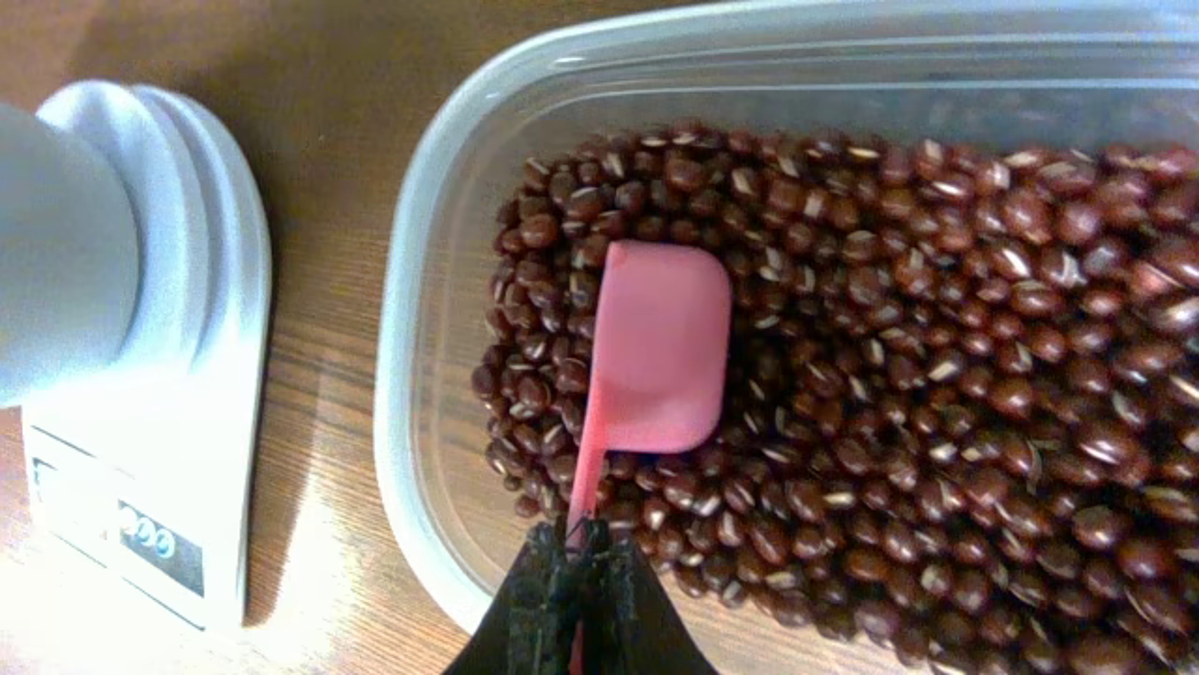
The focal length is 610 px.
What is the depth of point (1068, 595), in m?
0.100
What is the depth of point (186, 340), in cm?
22.2
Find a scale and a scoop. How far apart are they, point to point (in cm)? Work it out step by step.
Scale: at (139, 434), depth ≈ 25.4 cm
Scoop: at (660, 353), depth ≈ 11.1 cm
Offset across the image ≈ 20.7 cm
Depth offset = 25.4 − 11.1 = 14.3 cm
Distance = √(offset across the image² + depth offset²) = √(20.7² + 14.3²) = 25.2 cm
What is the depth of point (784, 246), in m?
0.117
